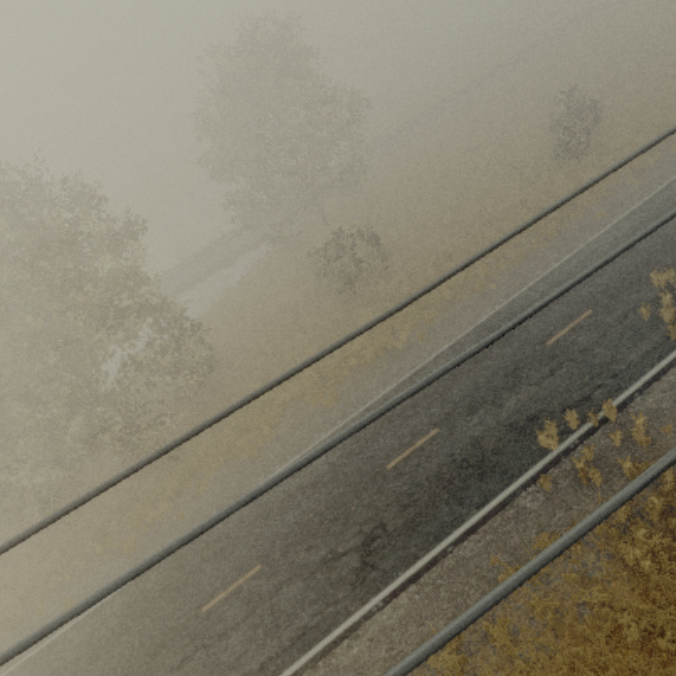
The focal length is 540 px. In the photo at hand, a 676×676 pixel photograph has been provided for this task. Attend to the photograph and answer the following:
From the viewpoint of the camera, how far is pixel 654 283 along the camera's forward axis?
1908 cm

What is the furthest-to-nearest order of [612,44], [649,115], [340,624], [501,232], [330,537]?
[612,44]
[649,115]
[501,232]
[330,537]
[340,624]

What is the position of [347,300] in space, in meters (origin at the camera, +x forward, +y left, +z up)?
(29.63, -0.56, 2.12)

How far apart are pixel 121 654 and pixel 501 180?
1168 inches

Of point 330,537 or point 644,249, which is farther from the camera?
point 644,249

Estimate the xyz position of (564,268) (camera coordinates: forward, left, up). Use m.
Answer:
(22.75, -9.71, 3.02)

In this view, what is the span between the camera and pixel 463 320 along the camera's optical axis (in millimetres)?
23467

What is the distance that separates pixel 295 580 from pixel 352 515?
8.58 ft

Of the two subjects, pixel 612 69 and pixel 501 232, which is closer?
pixel 501 232

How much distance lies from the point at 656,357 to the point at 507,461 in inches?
233

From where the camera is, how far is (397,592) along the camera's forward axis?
14852 mm

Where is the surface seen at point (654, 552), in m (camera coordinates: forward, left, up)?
(12.69, -7.60, -5.11)

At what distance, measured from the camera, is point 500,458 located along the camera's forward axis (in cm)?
1659

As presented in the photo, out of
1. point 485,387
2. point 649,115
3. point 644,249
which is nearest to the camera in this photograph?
point 485,387

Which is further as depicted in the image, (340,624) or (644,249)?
(644,249)

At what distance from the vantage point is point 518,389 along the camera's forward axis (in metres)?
18.4

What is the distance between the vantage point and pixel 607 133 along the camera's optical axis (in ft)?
103
